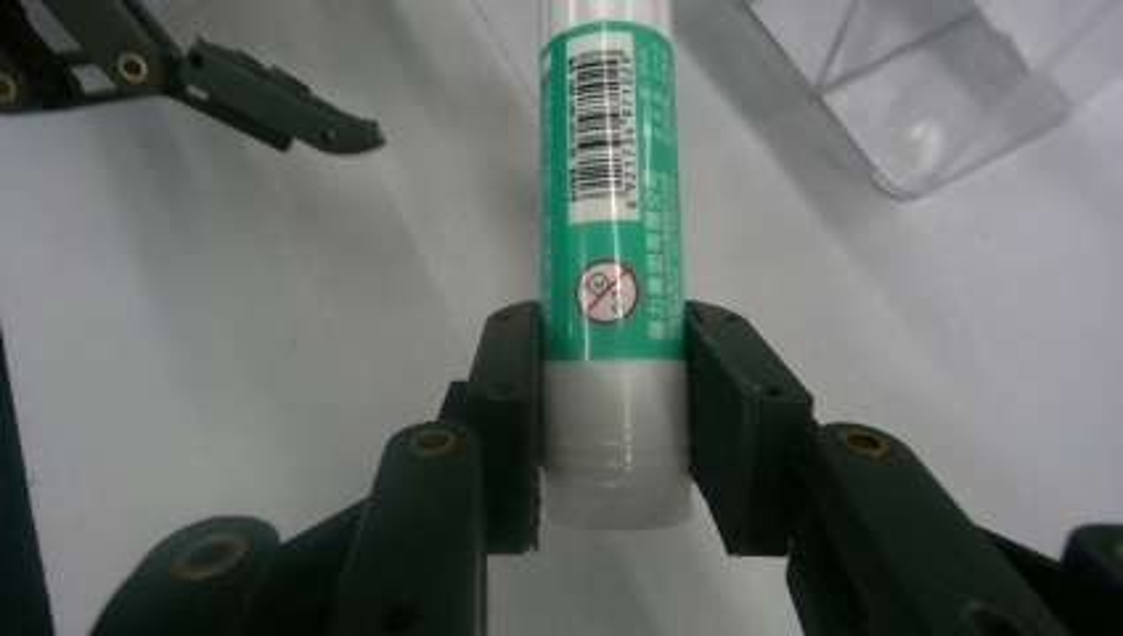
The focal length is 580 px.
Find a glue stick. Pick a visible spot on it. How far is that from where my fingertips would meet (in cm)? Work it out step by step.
Where the fingertips would meet: pixel (606, 351), depth ≈ 11.2 cm
Glue stick: pixel (613, 372), depth ≈ 8.7 cm
Forward = object depth - fingertip depth = 8.7 - 11.2 = -2.5 cm
Right of the fingertips ≈ -0.1 cm
Down from the fingertips ≈ 0.2 cm
Distance = √(forward² + right² + down²) = √((-2.5)² + (-0.1)² + 0.2²) = 2.5 cm
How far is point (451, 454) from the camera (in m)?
0.07
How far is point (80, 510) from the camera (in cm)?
17.6
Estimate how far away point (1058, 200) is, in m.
0.16
